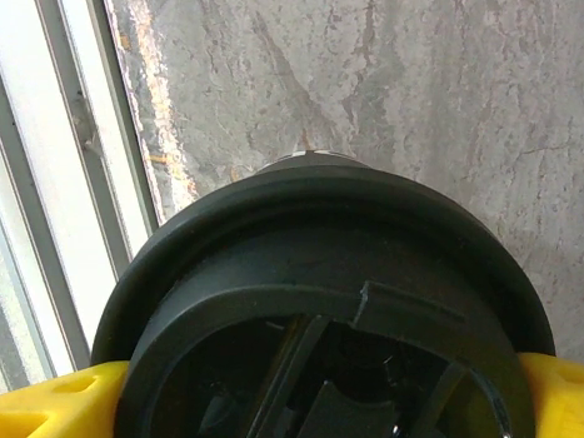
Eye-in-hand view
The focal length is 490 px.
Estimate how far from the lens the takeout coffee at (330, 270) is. 0.071 metres
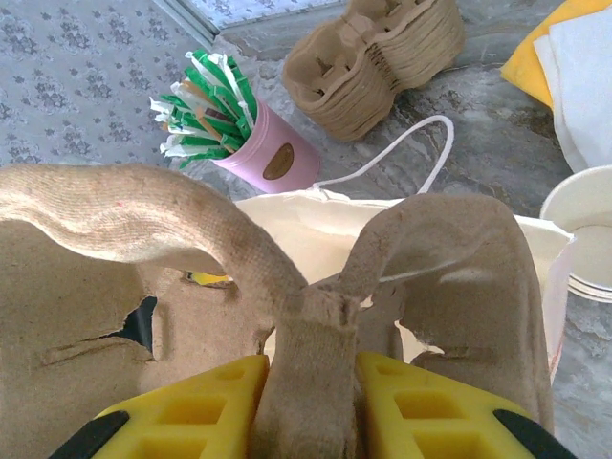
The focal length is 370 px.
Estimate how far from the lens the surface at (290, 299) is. 0.066 metres
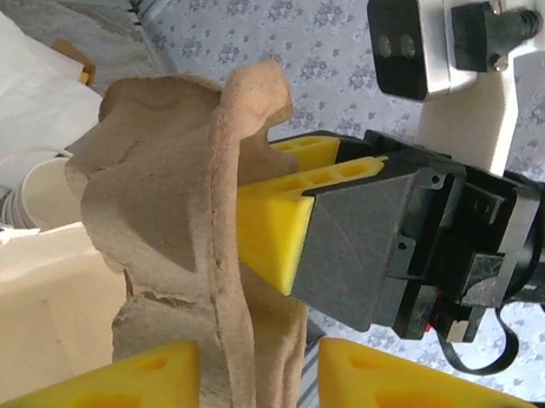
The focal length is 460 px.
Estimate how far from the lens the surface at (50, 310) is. 0.518 metres
